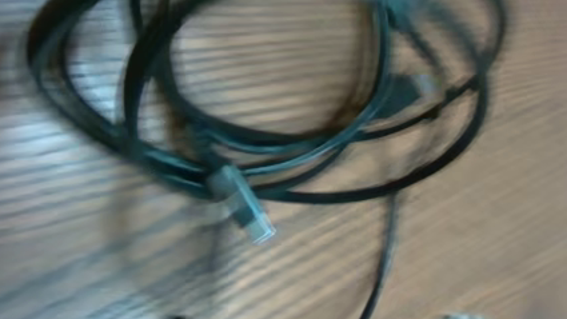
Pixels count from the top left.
Query: How far back from the lens is the point at (20, 240)?
a: 24 centimeters
b: 14 centimeters
Result: b
Query: How far into the scene is the point at (474, 35), counting from the camera?
a: 52 centimeters
b: 24 centimeters
Result: b
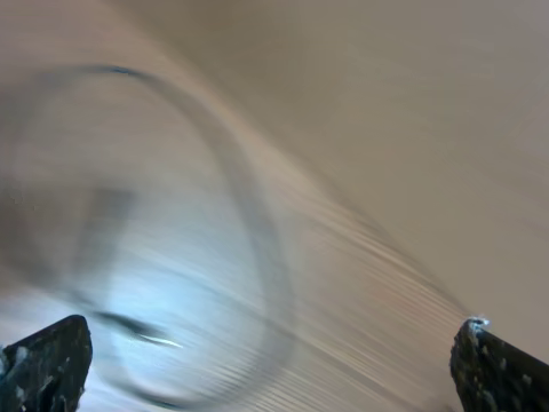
Query: How far back from the lens is the point at (302, 119)?
a: 52 centimeters
b: 37 centimeters
c: 27 centimeters
Result: b
Query: How far into the scene is the point at (315, 159), counting from the camera?
a: 73 centimeters
b: 41 centimeters
Result: b
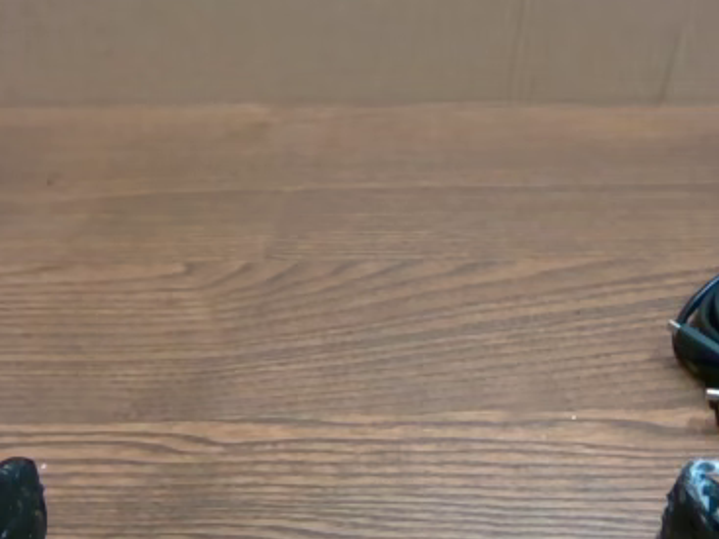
Query: How far back from the lens is the point at (181, 441)?
a: 28 centimeters
b: 114 centimeters
c: 71 centimeters
d: 44 centimeters
Result: a
Query: How far into the scene is the point at (191, 67), counting from the camera?
a: 110 centimeters
b: 211 centimeters
c: 57 centimeters
Result: c
